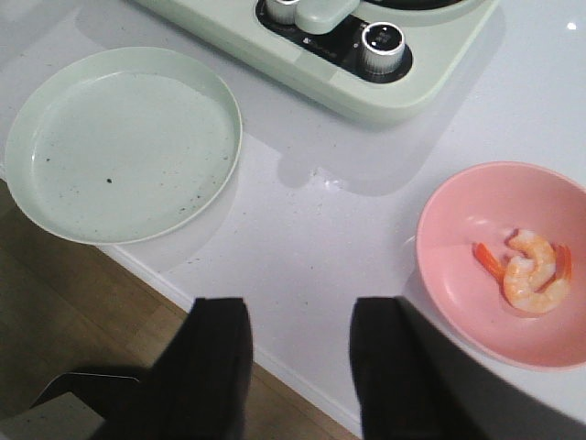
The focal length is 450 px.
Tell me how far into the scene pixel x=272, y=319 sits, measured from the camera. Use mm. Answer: 320 mm
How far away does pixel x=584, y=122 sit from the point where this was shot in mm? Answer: 393 mm
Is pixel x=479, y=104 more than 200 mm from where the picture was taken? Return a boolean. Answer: True
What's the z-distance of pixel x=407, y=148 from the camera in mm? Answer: 381 mm
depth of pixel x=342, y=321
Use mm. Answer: 321 mm
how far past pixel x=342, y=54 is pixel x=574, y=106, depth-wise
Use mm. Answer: 55 mm
